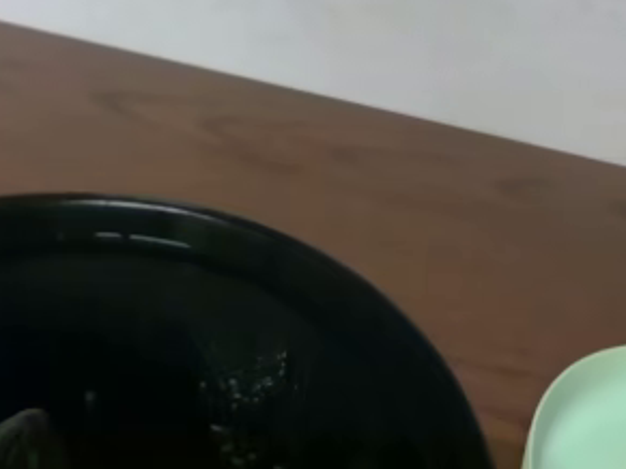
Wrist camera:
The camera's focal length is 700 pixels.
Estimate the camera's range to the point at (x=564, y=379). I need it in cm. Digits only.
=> 29.7
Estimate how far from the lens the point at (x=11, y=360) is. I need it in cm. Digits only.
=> 32.3
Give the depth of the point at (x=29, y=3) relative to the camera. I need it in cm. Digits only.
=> 66.6
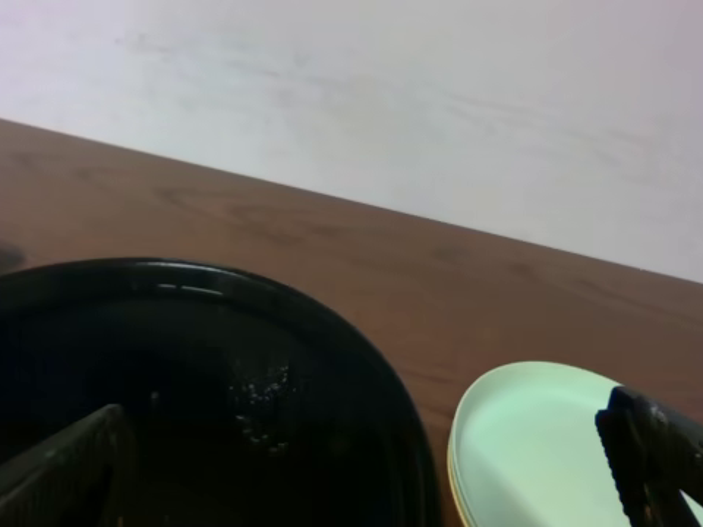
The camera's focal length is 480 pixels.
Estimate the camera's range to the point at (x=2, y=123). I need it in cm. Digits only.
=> 65.3
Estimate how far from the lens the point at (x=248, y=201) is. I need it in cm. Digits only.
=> 56.9
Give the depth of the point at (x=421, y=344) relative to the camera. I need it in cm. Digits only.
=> 39.2
